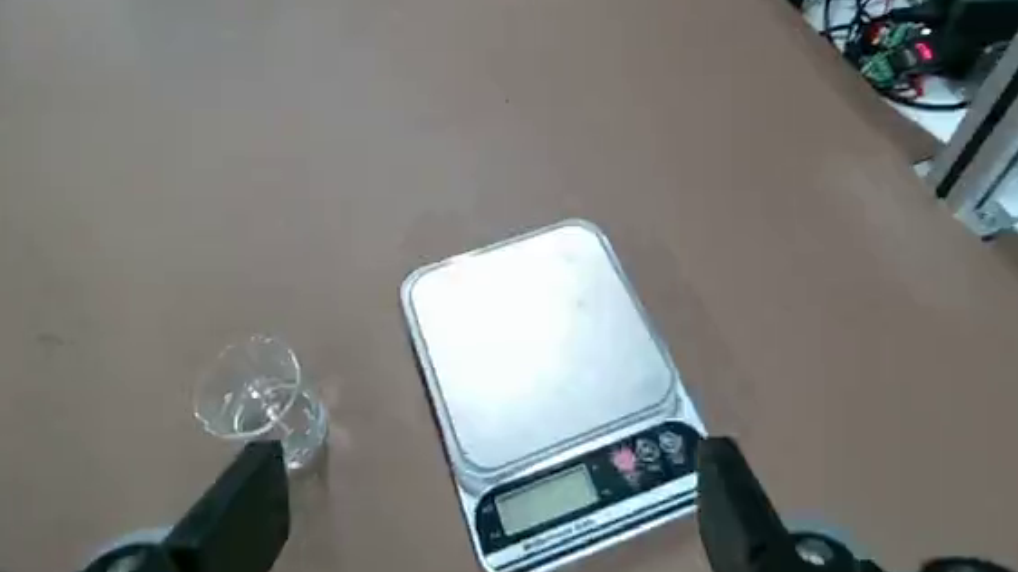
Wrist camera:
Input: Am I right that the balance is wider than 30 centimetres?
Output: no
